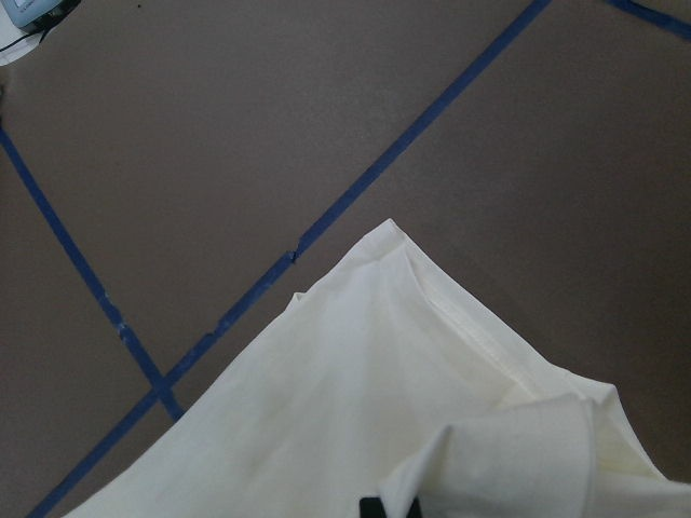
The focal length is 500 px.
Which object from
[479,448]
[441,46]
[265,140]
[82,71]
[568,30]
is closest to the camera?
[479,448]

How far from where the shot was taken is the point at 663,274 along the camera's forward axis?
263 mm

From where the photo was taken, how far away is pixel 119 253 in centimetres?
38.9

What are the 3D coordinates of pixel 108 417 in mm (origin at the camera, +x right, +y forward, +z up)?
(-164, 342, -110)

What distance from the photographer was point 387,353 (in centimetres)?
29.2

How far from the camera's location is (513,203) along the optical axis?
0.989 ft

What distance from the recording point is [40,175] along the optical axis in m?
0.451

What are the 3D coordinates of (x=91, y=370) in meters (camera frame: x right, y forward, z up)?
(-0.184, 0.360, -0.082)

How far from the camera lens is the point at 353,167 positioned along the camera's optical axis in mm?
346

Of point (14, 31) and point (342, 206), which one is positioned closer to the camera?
point (342, 206)

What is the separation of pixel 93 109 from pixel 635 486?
490mm

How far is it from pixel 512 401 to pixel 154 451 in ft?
0.729

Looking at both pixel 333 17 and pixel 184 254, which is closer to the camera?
pixel 184 254

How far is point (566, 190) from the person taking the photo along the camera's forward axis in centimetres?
29.4

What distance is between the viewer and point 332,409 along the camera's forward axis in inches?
11.50

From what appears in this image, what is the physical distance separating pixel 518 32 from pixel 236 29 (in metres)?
0.235

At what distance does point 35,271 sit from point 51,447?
0.479 feet

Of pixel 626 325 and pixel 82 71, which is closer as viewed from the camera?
pixel 626 325

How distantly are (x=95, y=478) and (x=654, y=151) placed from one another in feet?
1.322

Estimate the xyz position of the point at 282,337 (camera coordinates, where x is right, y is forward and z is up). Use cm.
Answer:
(-4.1, 31.4, -5.0)

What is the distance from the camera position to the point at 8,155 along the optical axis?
1.559ft

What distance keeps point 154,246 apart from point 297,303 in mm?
135

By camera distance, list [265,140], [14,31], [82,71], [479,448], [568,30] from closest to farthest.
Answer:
[479,448] < [568,30] < [265,140] < [82,71] < [14,31]
